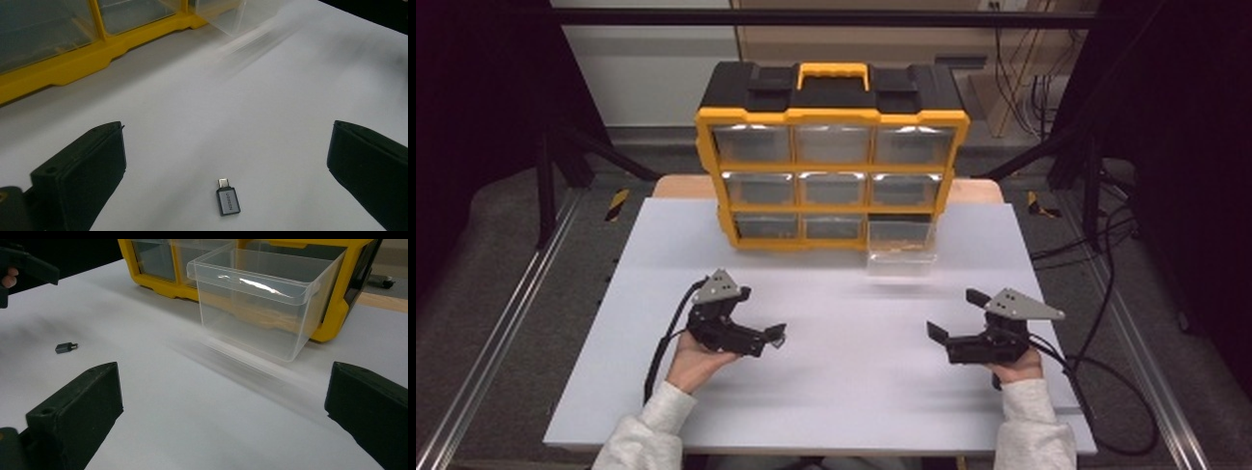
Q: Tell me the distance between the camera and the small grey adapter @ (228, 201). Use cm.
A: 15.6
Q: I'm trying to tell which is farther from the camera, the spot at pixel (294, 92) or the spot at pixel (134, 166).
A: spot at pixel (294, 92)
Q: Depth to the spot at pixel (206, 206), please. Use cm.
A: 15.7
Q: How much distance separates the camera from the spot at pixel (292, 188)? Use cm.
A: 17.5
